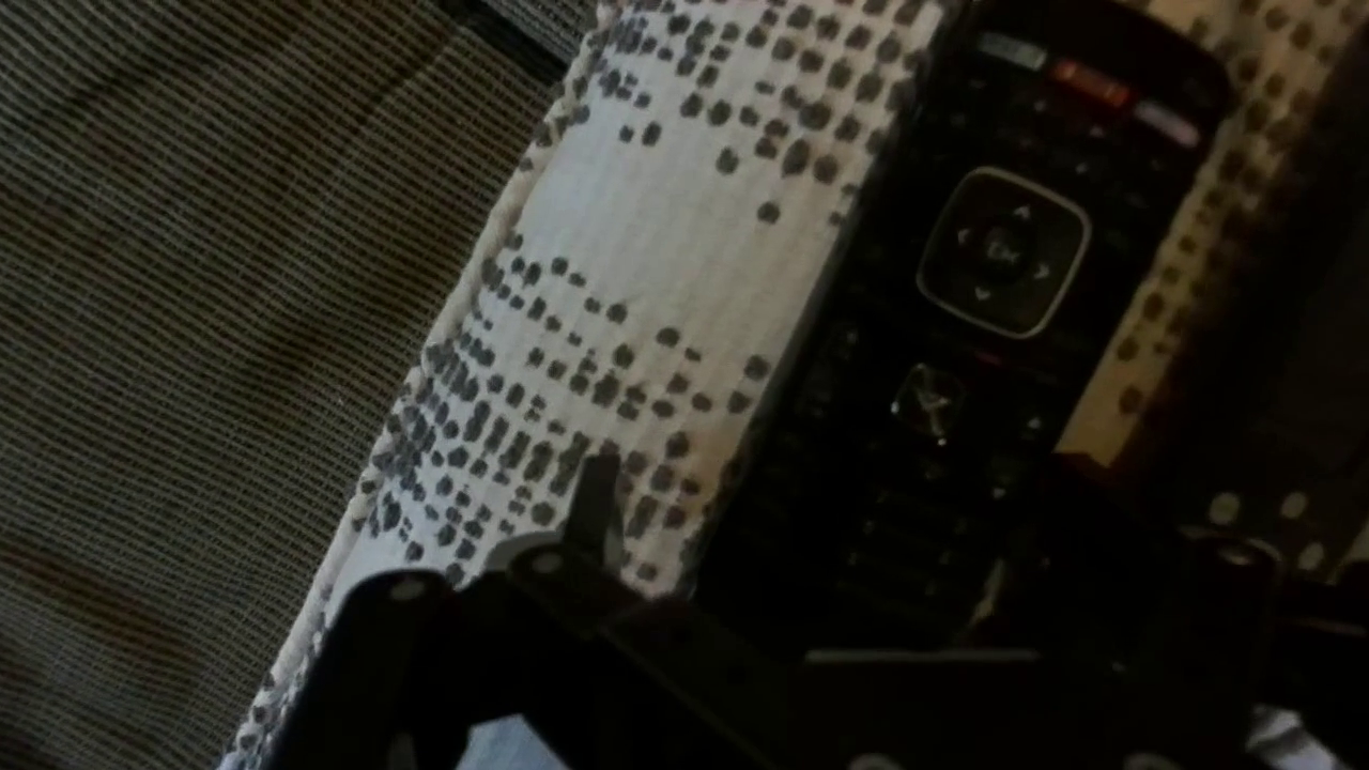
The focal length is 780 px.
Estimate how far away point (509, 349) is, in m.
0.181
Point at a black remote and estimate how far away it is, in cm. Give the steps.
Position in the image: (1043, 162)
Edge pixels: (835, 272), (1080, 393)
Apparent size = sqrt((1080 - 835)**2 + (393 - 272)**2) = 273 px
Real size ~ 5.2 cm
Depth = focal length * real size / apparent size = 780 * 5.2 / 273 = 14.9 cm
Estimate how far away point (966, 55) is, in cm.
13.9
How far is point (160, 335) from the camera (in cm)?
32.9
